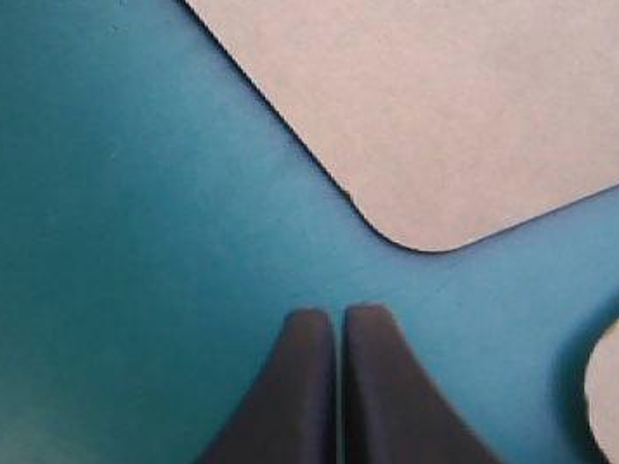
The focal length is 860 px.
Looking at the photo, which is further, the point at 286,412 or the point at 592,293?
the point at 592,293

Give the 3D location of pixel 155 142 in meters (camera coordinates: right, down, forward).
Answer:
(-0.038, -0.022, 0.209)

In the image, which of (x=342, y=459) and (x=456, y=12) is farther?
(x=456, y=12)

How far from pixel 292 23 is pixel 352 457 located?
0.440ft

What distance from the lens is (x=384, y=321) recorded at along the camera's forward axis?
0.368 ft

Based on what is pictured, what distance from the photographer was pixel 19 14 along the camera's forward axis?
0.215m

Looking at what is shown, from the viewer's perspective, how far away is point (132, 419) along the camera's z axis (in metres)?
0.201

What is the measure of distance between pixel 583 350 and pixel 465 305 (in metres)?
0.028

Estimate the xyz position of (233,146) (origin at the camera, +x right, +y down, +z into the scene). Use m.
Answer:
(-0.019, -0.021, 0.208)

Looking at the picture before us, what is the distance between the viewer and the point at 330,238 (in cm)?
20.4

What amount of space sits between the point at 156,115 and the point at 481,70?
8.1cm

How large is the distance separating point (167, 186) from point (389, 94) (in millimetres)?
58

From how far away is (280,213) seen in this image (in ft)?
0.674

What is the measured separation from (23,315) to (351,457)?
0.123 m

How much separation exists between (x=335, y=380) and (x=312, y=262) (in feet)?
0.335

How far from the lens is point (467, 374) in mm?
198

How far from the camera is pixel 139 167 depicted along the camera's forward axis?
0.209m

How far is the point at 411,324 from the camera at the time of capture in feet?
0.658

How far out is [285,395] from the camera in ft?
0.305

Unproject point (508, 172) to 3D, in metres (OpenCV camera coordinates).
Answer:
(0.048, -0.014, 0.204)

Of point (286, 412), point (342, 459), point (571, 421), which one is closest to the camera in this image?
point (286, 412)

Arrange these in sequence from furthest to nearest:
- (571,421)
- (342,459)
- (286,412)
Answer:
(571,421) > (342,459) > (286,412)

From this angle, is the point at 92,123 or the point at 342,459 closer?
the point at 342,459
